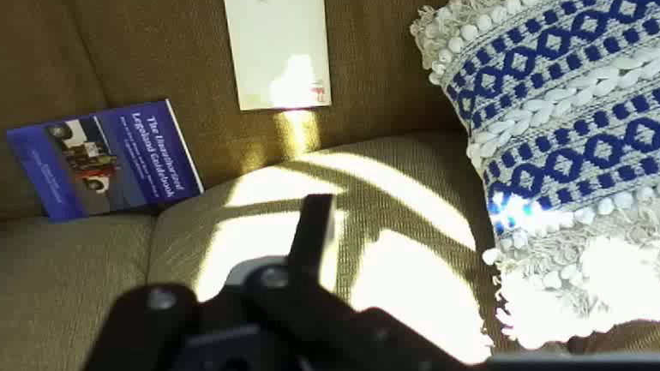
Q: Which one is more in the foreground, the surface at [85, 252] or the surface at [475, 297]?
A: surface at [475, 297]
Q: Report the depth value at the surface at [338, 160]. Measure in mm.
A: 849
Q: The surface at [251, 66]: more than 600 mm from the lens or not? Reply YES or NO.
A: YES.
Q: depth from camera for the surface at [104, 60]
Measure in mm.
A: 852
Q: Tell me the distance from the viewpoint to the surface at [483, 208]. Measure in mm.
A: 742
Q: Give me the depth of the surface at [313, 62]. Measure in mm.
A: 831
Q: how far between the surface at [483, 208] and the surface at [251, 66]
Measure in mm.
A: 355
